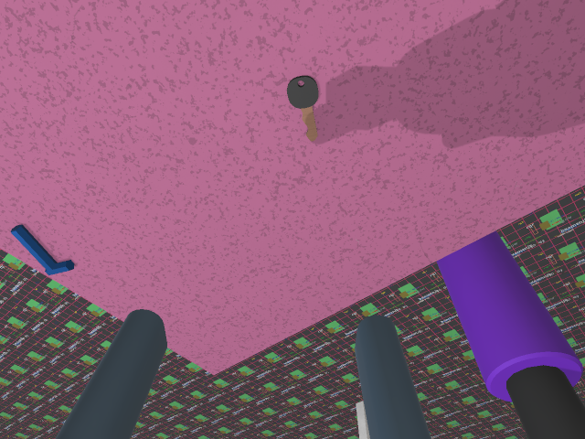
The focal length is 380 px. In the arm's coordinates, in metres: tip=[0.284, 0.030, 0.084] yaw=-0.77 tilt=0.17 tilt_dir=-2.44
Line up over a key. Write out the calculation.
Key: pixel (304, 101)
Spot straight below the gripper: (284, 138)
Offset right in the picture ≈ 0.013 m
Offset up in the picture ≈ 0.027 m
Picture right, in the arm's axes = (cos(yaw), sin(yaw)) = (cos(-0.77), sin(-0.77)) = (0.718, -0.696)
Picture up, in the arm's axes = (-sin(yaw), cos(yaw)) = (0.696, 0.718)
Move = offset right × picture right + offset up × picture up = 0.013 × (0.718, -0.696) + 0.027 × (0.696, 0.718) = (0.028, 0.010) m
Target = tip + move = (0.284, 0.030) + (0.028, 0.010) = (0.312, 0.040) m
Length of the move = √(0.028² + 0.010²) = 0.030 m
Lined up before moving (within 0.02 m)? 0.030 ≥ 0.02, so no
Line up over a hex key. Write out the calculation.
Hex key: pixel (40, 251)
Spot straight below the gripper: (284, 138)
Offset right in the picture ≈ -0.201 m
Offset up in the picture ≈ -0.106 m
Picture right, in the arm's axes = (cos(yaw), sin(yaw)) = (cos(-0.77), sin(-0.77)) = (0.718, -0.696)
Picture up, in the arm's axes = (-sin(yaw), cos(yaw)) = (0.696, 0.718)
Move = offset right × picture right + offset up × picture up = -0.201 × (0.718, -0.696) + (-0.106) × (0.696, 0.718) = (-0.218, 0.064) m
Target = tip + move = (0.284, 0.030) + (-0.218, 0.064) = (0.066, 0.094) m
Length of the move = √((-0.218)² + 0.064²) = 0.227 m
Lined up before moving (within 0.02 m)? 0.227 ≥ 0.02, so no
